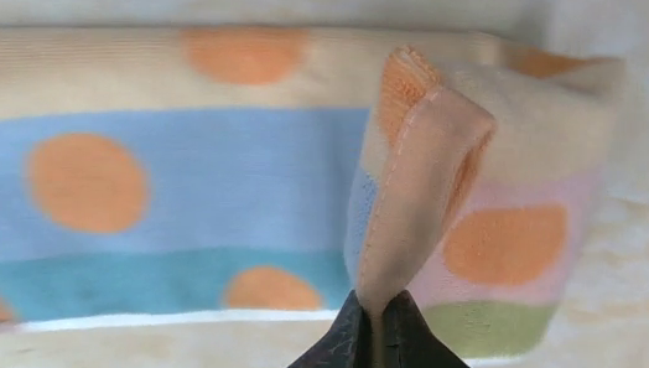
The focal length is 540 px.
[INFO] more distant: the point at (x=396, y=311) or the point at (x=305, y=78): the point at (x=305, y=78)
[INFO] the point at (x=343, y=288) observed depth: 9 inches
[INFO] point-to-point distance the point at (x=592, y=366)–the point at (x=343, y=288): 6 inches
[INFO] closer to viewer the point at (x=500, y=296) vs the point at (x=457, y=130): the point at (x=457, y=130)
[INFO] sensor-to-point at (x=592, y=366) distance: 10 inches
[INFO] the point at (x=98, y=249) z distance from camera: 9 inches
